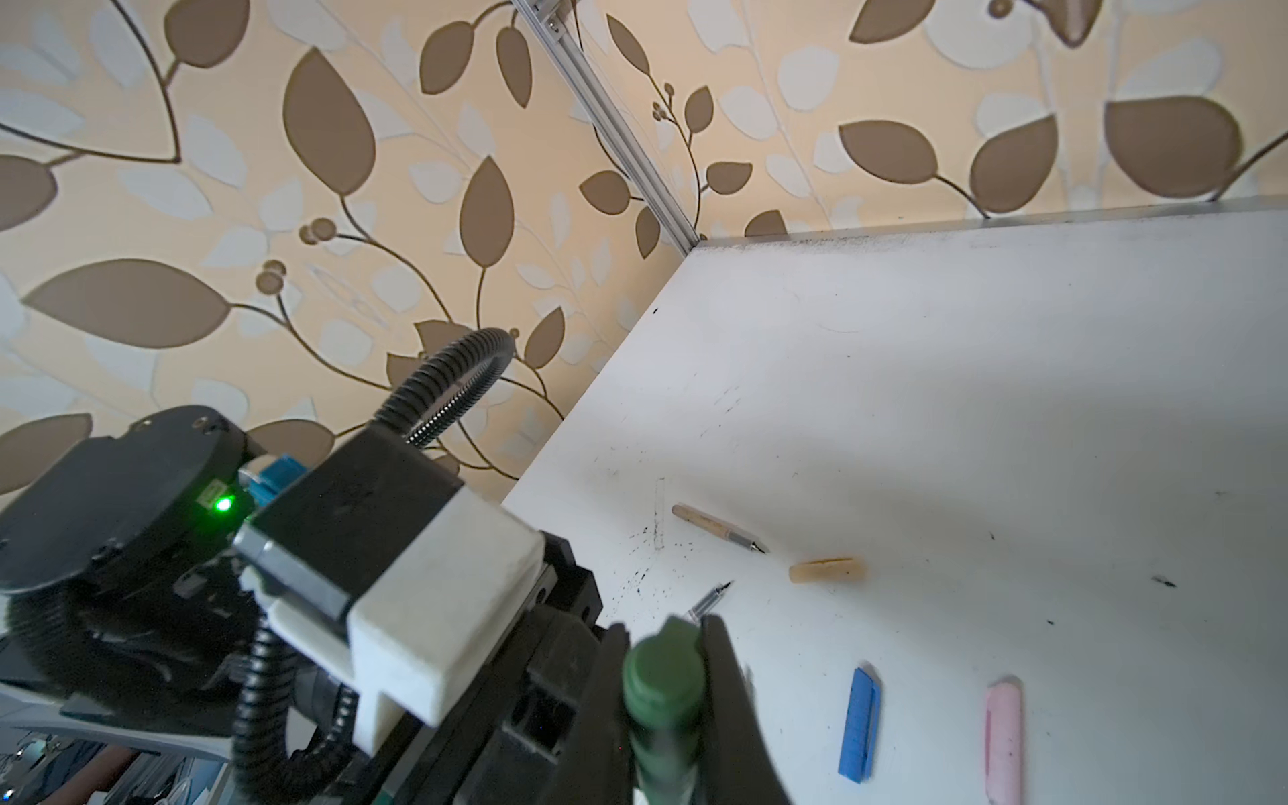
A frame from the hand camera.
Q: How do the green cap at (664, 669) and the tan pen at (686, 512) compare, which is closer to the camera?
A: The green cap
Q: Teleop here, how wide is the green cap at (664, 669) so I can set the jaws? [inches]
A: 0.5 inches
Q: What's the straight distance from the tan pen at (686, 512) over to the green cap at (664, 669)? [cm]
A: 41.3 centimeters
